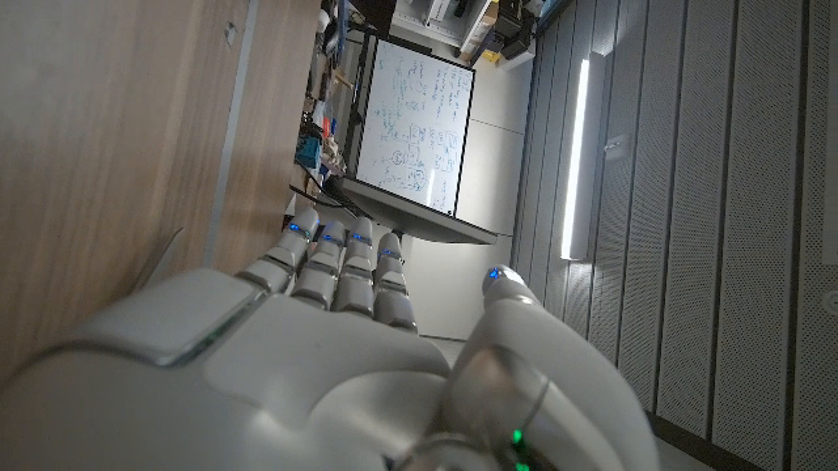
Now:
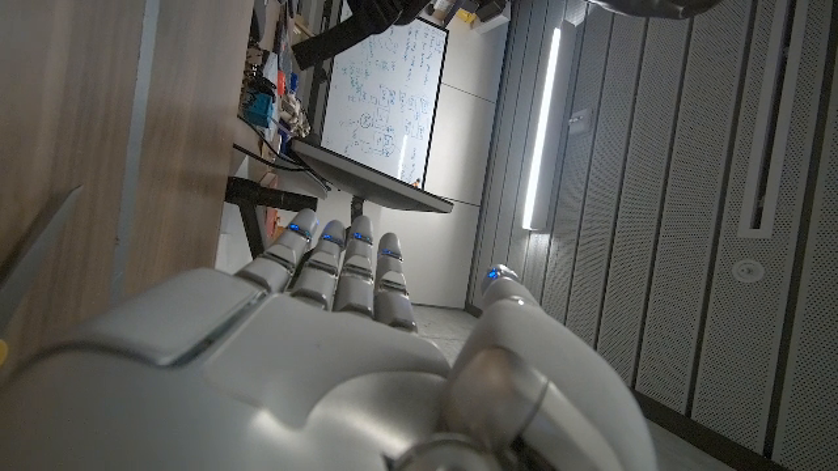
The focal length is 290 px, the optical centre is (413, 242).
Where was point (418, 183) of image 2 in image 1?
[449, 214]
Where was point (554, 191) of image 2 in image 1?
[593, 219]
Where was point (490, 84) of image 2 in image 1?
[518, 116]
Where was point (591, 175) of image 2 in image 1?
[634, 202]
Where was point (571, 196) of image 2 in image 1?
[613, 224]
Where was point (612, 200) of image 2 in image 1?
[661, 227]
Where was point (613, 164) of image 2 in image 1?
[658, 189]
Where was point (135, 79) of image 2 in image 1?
[225, 130]
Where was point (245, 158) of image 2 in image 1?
[293, 197]
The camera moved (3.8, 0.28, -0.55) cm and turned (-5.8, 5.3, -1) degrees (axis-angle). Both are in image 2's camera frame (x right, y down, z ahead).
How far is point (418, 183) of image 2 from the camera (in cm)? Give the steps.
In image 1: (449, 214)
Lens distortion: small
Corrected for the turn = (449, 214) rotated by (5.8, -5.3, 1) degrees = (423, 185)
Shift in x = 423 - 418 = 5 px, too small to triangulate
Depth by eye ~ 214.8 cm
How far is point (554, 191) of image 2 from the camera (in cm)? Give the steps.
In image 1: (593, 219)
Lens distortion: small
Corrected for the turn = (593, 219) rotated by (5.8, -5.3, 1) degrees = (560, 194)
Shift in x = 560 - 554 = 6 px, too small to triangulate
Depth by eye ~ 182.7 cm
